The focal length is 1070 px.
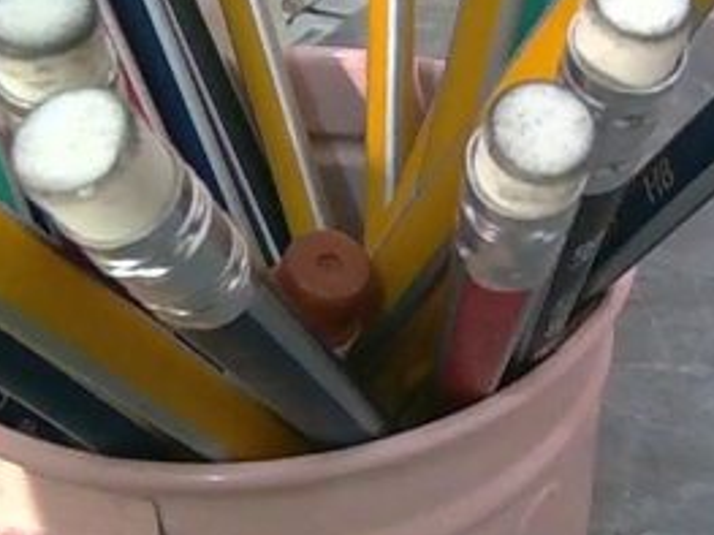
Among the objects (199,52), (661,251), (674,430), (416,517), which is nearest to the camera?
(416,517)

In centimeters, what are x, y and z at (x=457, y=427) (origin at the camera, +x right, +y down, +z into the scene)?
(1.0, 1.6, 11.0)

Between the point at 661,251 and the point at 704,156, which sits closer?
the point at 704,156

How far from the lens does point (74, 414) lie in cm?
10.3

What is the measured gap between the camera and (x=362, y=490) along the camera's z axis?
0.110 m

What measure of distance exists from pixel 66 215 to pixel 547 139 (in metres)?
0.027

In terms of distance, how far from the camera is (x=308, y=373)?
94 mm

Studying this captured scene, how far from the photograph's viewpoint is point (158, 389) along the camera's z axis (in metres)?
0.098

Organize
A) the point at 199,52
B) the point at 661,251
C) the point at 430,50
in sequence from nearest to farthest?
the point at 199,52 < the point at 661,251 < the point at 430,50

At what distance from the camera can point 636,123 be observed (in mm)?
71

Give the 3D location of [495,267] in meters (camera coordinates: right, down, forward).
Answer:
(0.010, 0.000, 0.075)

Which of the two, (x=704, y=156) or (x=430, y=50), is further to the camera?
(x=430, y=50)

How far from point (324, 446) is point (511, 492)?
0.089ft

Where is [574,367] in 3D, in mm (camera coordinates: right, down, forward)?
(24, 11, 119)

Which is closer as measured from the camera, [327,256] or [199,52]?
[327,256]

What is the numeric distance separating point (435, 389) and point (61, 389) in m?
0.036

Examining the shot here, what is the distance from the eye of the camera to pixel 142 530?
11.2 cm

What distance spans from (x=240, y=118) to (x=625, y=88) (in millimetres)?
108

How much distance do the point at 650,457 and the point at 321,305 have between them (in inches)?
6.38

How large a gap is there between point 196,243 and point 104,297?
0.084 feet

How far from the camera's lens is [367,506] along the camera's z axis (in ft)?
0.365

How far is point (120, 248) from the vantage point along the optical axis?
0.211 feet

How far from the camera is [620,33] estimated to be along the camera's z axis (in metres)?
0.062
